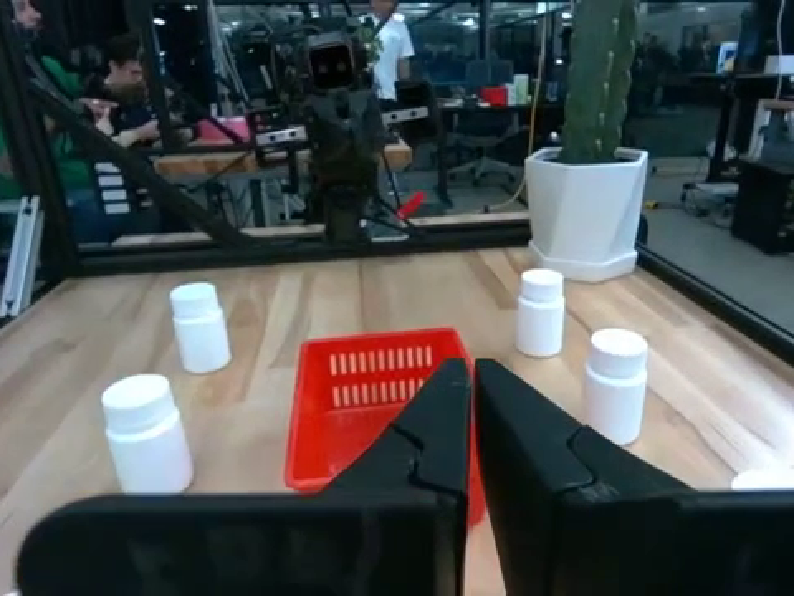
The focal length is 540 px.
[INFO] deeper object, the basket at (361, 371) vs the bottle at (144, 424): basket
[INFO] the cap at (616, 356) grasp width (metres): 0.035
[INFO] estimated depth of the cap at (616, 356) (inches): 13.4
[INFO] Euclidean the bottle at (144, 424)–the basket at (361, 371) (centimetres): 14.8
